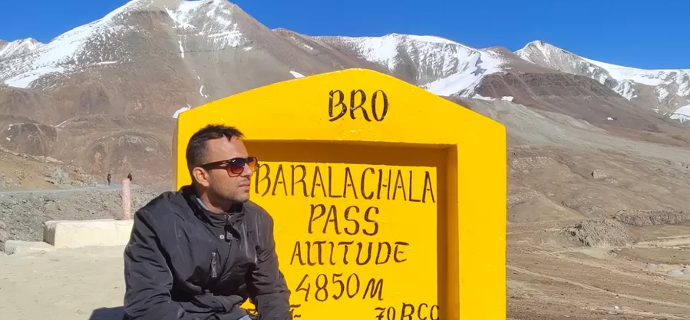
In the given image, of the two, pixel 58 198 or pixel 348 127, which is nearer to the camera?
pixel 348 127

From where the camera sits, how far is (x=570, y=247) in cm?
1961

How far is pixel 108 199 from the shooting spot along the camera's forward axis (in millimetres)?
24337

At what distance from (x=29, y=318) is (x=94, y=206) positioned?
1794cm

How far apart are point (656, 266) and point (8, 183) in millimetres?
23006

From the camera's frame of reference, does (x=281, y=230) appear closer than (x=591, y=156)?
Yes

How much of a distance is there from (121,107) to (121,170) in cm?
2420

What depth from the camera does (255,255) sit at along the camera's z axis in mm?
3277

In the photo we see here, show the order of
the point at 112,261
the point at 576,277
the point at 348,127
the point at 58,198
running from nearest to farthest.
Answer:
the point at 348,127 → the point at 112,261 → the point at 576,277 → the point at 58,198

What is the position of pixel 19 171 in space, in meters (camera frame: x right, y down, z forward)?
(-13.17, 0.48, 29.02)

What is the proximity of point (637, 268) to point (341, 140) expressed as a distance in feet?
46.9

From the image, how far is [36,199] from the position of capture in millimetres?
20156

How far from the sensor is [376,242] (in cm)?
437

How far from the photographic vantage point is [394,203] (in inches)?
173

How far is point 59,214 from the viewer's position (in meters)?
19.9

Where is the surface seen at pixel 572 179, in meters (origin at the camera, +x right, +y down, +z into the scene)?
(11.69, 0.98, 35.88)

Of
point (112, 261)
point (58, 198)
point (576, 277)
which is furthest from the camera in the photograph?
point (58, 198)

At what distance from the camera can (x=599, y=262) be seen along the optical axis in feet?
55.9

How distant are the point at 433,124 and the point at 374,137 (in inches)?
14.3

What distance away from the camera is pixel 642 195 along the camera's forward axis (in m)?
34.5

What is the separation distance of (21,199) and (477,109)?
41391mm

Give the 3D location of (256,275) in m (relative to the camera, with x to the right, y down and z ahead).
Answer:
(-0.41, 0.54, 3.30)

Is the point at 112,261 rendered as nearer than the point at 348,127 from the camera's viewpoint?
No
